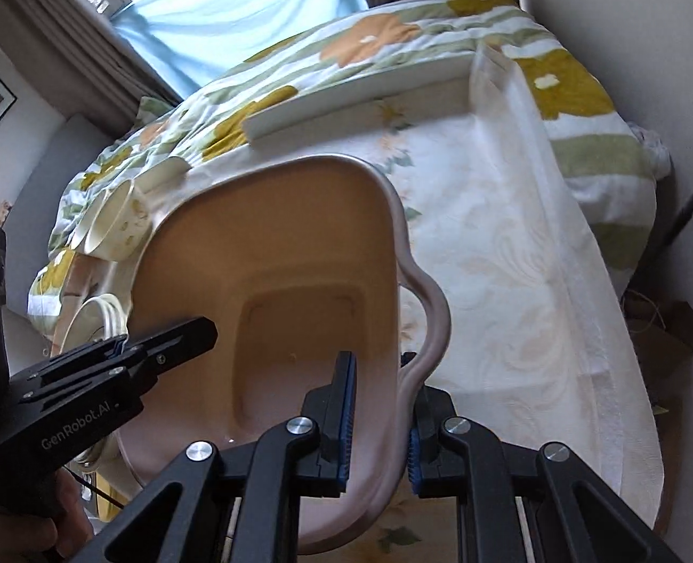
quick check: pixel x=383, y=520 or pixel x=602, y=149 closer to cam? pixel x=383, y=520
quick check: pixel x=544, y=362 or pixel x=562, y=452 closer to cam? pixel x=562, y=452
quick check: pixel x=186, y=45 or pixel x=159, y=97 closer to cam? pixel x=186, y=45
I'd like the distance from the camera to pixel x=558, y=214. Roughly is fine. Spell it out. one hundred twenty-six millimetres
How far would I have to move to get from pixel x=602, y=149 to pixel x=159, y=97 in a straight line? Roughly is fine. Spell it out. one thousand eight hundred seventeen millimetres
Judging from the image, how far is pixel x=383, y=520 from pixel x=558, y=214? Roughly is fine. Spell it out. one hundred seventy-six millimetres
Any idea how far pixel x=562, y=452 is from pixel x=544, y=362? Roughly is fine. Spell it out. ninety-six millimetres
